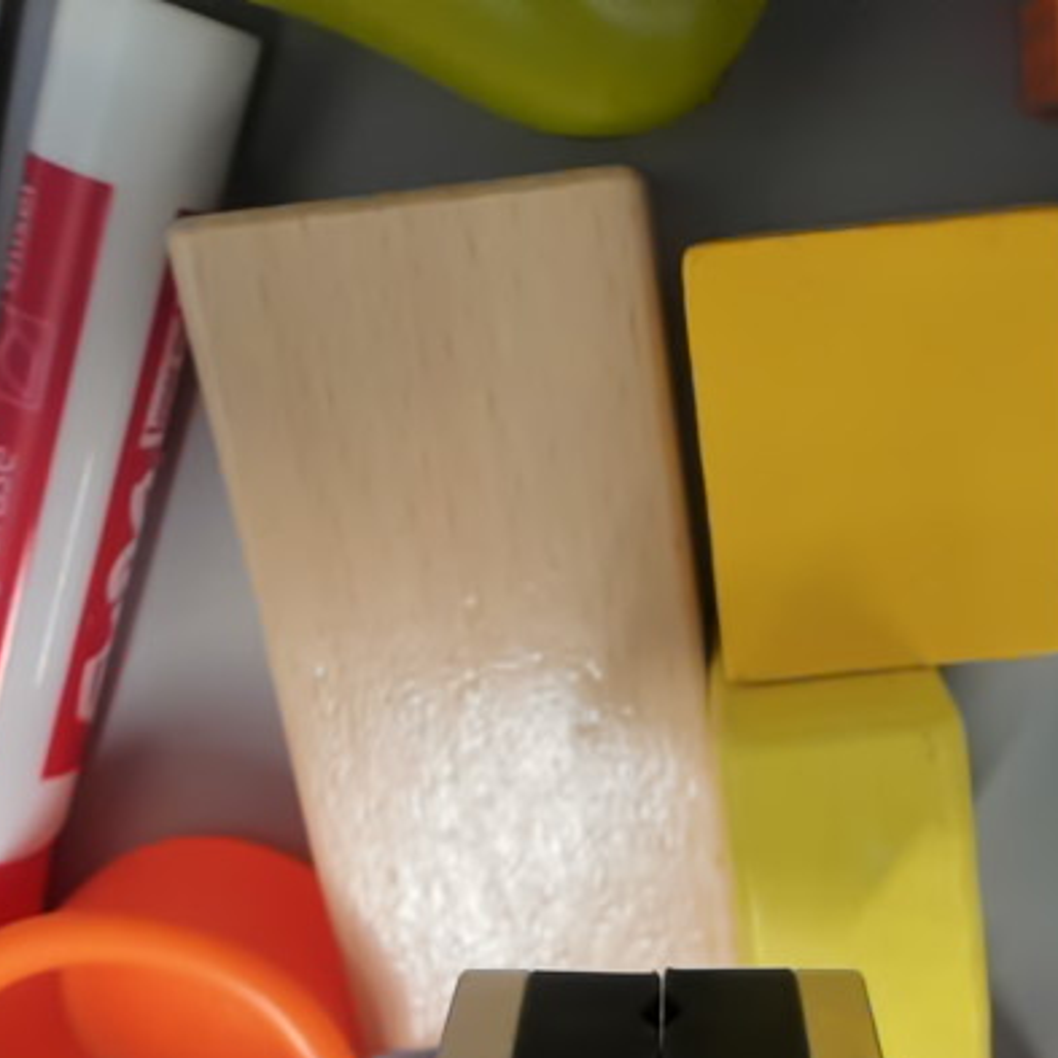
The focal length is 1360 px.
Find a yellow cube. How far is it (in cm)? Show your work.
Position in the image: (884, 364)
Opposite edges: (875, 226), (916, 663)
Size in pixels = sqrt((916 - 875)**2 + (663 - 226)**2) = 439 px
True size ~ 4.0 cm
Distance = focal length * true size / size in pixels = 1360 * 4.0 / 439 = 12.4 cm
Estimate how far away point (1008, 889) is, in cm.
17.2
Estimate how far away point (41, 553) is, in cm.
14.2
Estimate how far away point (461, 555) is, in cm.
13.7
